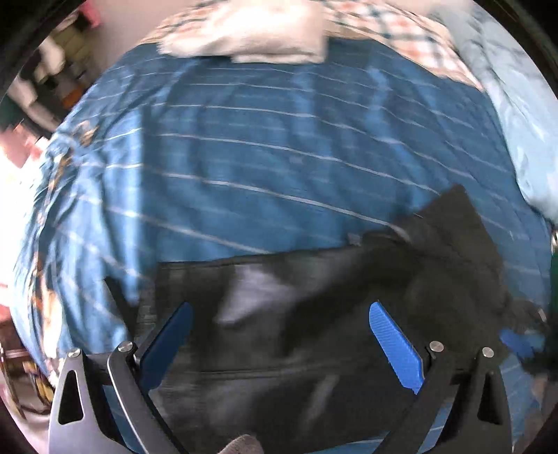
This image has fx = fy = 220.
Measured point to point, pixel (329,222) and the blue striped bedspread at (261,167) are 10.8 centimetres apart.
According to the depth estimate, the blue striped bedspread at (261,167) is 25.6 centimetres from the camera.
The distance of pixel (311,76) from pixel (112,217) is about 36.9 centimetres.
